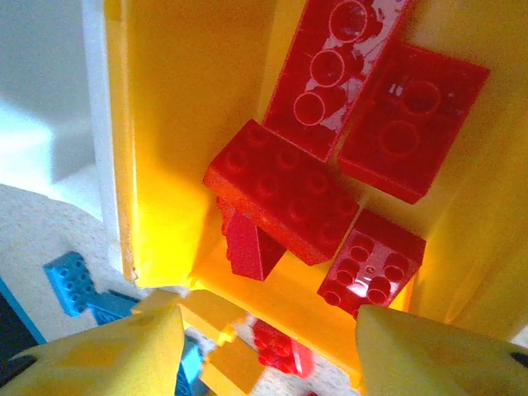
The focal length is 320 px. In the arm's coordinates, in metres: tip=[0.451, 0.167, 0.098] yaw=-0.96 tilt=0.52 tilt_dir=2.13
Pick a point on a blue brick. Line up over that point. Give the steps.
Blue brick: pixel (67, 272)
Going straight down, the gripper lands at: (354, 208)
Offset right in the picture ≈ -0.283 m
Offset up in the picture ≈ -0.133 m
Picture right, in the arm's axes = (cos(yaw), sin(yaw)) = (cos(-0.96), sin(-0.96)) = (0.574, -0.819)
Picture up, in the arm's axes = (-sin(yaw), cos(yaw)) = (0.819, 0.574)
Move = offset right × picture right + offset up × picture up = -0.283 × (0.574, -0.819) + (-0.133) × (0.819, 0.574) = (-0.271, 0.155) m
New position = tip + move = (0.451, 0.167) + (-0.271, 0.155) = (0.180, 0.322) m
Length of the move = √((-0.271)² + 0.155²) = 0.312 m
Lined up already (within 0.02 m)? 0.312 ≥ 0.02, so no
